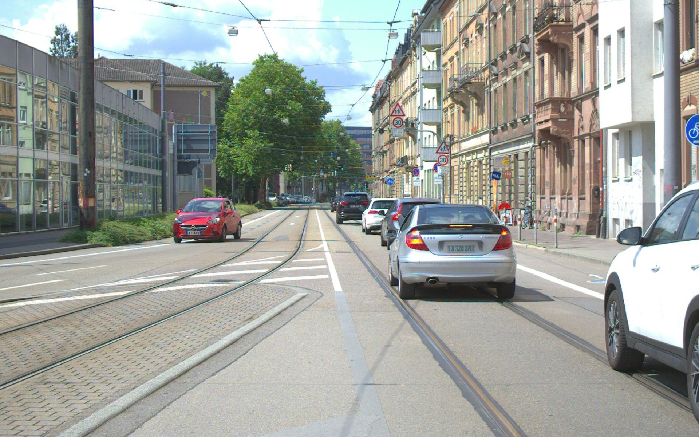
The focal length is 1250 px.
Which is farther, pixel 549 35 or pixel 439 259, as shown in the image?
pixel 549 35

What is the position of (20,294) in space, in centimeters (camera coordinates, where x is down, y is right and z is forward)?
(128, -527, 2009)

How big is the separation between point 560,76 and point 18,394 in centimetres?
4190

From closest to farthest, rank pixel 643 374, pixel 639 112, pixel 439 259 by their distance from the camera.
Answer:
pixel 643 374
pixel 439 259
pixel 639 112

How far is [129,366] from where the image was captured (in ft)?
37.0

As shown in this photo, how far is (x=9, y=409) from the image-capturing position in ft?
29.6

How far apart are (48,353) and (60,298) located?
707 centimetres

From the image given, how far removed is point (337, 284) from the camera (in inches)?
832

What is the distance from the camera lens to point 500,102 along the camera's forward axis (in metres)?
67.4

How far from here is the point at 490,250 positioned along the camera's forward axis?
17.4 m

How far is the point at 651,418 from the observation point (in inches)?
343

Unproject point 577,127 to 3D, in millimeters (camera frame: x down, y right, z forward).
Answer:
(-3095, 8272, 44729)

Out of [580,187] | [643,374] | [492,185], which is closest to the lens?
[643,374]

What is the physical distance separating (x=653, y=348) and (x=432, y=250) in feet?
26.0

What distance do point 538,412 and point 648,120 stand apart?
26.5m

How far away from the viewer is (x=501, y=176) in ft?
215

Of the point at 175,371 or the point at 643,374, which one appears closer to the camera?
the point at 643,374

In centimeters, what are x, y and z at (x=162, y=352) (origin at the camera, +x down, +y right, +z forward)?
(135, -181, 1222)

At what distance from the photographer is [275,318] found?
15.2 meters

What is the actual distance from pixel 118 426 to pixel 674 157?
27.5 meters

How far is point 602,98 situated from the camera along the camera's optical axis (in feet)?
137

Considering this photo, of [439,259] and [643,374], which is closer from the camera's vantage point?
[643,374]

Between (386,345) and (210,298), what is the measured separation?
6025mm
